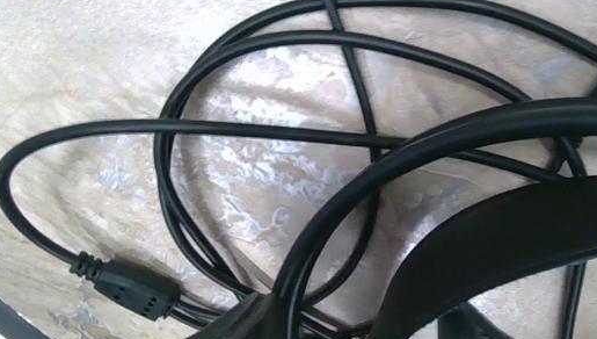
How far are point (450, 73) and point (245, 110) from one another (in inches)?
2.32

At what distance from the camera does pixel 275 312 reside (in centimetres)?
12.1

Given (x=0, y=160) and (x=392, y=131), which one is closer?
(x=392, y=131)

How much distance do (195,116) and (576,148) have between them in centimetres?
10.9

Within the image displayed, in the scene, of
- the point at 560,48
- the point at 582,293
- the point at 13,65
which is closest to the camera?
the point at 560,48

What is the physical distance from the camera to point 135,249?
179 mm

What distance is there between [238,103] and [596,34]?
0.098 metres

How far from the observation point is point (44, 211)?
0.183 meters

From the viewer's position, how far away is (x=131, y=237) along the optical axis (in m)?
0.178

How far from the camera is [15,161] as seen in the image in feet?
0.551

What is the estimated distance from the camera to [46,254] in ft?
0.625

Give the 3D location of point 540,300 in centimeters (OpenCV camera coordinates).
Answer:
(7.8, 4.2, 14.8)

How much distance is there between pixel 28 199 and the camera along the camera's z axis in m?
0.182

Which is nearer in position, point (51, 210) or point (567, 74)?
point (567, 74)

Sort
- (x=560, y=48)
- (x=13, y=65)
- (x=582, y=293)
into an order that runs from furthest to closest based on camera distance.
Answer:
(x=13, y=65)
(x=582, y=293)
(x=560, y=48)

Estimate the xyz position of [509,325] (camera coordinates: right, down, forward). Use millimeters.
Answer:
(70, 52, 153)

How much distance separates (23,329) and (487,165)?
7.29 inches

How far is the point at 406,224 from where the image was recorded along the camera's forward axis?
0.149 m

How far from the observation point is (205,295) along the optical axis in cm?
17.9

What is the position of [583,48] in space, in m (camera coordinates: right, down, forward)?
(0.070, -0.030, 0.116)

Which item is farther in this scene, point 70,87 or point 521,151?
point 70,87

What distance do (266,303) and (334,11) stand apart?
0.247 ft

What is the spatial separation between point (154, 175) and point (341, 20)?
76 millimetres
